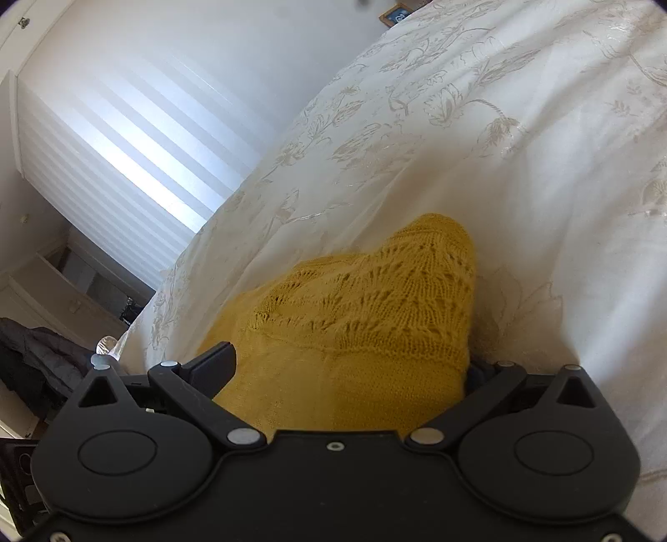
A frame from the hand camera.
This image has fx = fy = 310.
point (354, 122) camera depth: 0.363m
point (479, 370) distance to camera: 0.087m
point (403, 275) depth from viewpoint: 0.102m
estimated 3D distance, point (403, 275) to point (446, 272): 0.015m
point (422, 190) distance from viewpoint: 0.189m
point (446, 272) camera distance: 0.095m
camera depth of point (579, 313): 0.085m
